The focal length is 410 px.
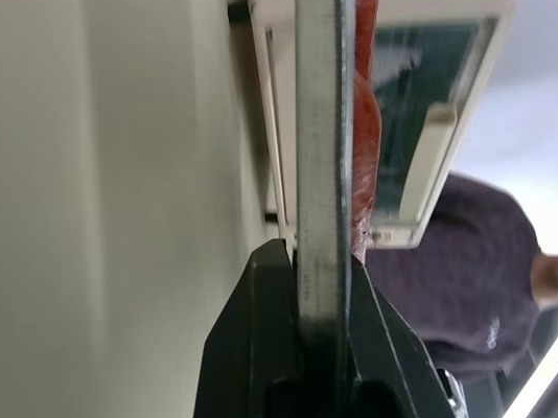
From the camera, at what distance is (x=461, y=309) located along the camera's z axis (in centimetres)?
91.7

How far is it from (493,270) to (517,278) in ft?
0.199

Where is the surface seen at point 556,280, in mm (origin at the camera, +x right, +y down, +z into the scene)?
(607, 158, 913)

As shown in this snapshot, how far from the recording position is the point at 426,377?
61 millimetres

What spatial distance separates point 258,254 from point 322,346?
0.091ft

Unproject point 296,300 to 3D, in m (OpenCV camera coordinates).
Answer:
(0.003, 0.015, 0.066)

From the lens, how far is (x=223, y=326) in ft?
0.221

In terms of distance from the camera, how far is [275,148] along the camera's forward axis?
13.71 inches

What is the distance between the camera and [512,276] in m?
0.926

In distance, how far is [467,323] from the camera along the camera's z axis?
0.919 metres

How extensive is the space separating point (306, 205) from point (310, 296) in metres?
0.013

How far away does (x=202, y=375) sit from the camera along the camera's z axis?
6.1cm

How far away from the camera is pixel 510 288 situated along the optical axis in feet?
3.036

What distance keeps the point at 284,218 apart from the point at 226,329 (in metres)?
0.356
